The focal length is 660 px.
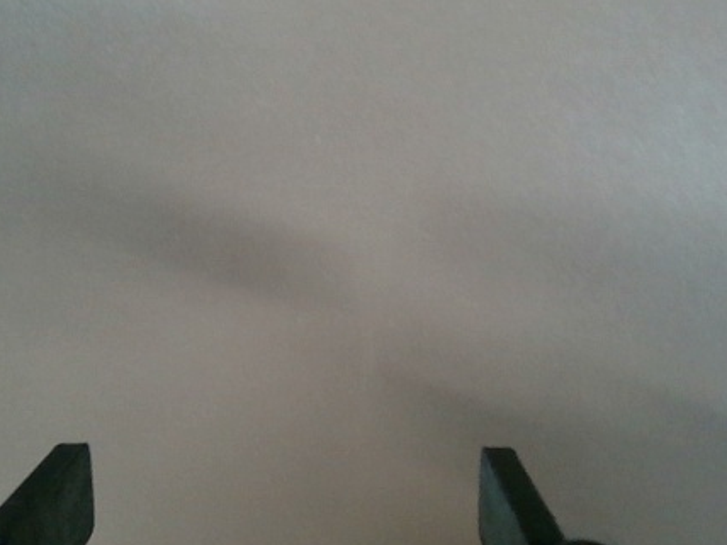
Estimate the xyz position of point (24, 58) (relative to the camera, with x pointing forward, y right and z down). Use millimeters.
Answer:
(260, -141, -89)

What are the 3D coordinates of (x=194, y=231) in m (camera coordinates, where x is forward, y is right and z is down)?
(0.279, -0.073, -0.018)

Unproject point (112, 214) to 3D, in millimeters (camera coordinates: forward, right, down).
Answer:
(278, -108, -25)

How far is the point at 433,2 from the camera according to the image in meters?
0.25

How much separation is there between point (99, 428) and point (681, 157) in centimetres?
28.1

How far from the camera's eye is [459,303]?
28.6cm

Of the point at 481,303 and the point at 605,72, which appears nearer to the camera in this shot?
the point at 605,72

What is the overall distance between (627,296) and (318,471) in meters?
0.16

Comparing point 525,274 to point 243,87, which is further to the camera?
point 525,274

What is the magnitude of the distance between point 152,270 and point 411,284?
0.372ft

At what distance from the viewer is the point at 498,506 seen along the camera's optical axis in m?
0.14

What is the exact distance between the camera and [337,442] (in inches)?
12.04

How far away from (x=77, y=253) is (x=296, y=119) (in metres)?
0.11

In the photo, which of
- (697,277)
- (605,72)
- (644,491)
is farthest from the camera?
(644,491)

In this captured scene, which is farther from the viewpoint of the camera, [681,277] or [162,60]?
[681,277]

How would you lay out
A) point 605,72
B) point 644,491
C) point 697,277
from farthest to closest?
point 644,491 → point 697,277 → point 605,72

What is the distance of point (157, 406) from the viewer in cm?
30.3

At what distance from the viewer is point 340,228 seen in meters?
0.28

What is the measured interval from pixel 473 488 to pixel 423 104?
175 mm

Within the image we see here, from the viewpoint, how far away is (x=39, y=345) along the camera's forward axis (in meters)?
0.29

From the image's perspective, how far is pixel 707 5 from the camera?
0.827 ft

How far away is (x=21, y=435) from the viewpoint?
0.31 meters

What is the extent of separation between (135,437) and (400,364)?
0.423 feet
